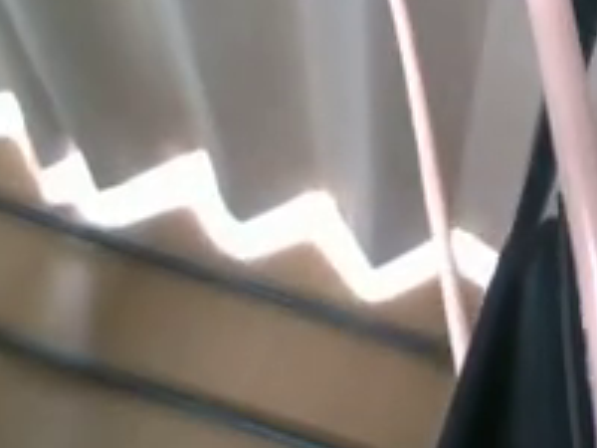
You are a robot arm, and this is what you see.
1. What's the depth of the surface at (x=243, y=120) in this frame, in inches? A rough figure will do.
43 in
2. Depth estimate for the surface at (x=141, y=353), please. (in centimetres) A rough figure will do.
116 cm
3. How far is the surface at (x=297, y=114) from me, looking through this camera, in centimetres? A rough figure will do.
106 cm
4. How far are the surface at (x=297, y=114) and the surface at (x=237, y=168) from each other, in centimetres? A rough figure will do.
14 cm
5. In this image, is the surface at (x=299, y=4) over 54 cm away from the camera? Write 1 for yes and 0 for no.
1
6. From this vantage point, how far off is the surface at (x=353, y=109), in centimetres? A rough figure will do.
102 cm
